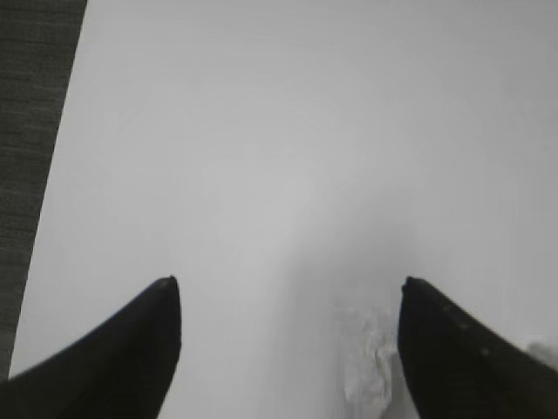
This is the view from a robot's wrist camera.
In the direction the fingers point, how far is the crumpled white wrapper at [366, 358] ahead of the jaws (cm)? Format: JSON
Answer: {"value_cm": 19.2}
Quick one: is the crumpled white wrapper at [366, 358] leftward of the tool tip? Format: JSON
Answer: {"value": false}
